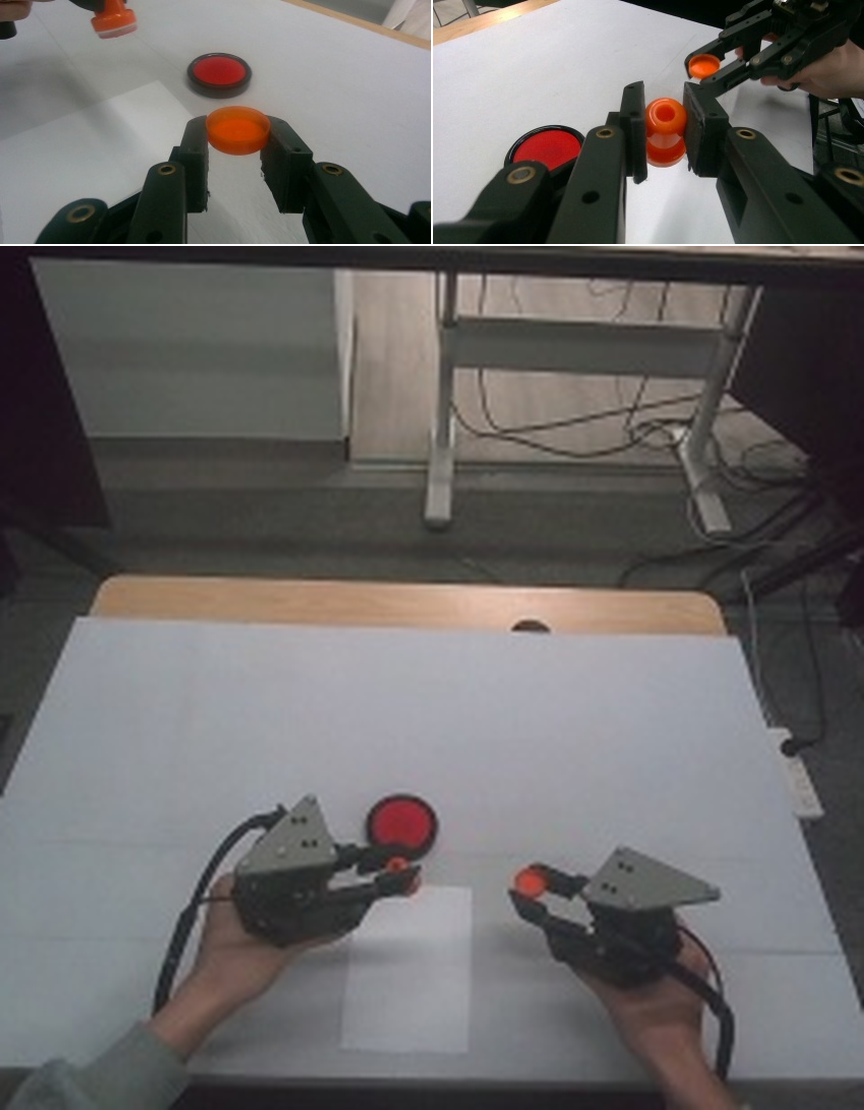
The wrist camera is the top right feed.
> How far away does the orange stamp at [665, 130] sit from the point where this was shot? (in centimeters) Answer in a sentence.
Its depth is about 10.0 cm.
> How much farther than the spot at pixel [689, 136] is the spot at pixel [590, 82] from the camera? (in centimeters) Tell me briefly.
About 18.7 cm further away.
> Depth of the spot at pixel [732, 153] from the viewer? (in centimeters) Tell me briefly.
7.2 cm from the camera.
